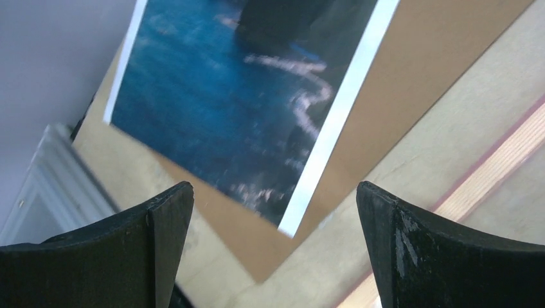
Estimate the straight-line distance from the gripper tips to the wood strip at 523,139. Answer in cm. Round it.
=> approximately 18 centimeters
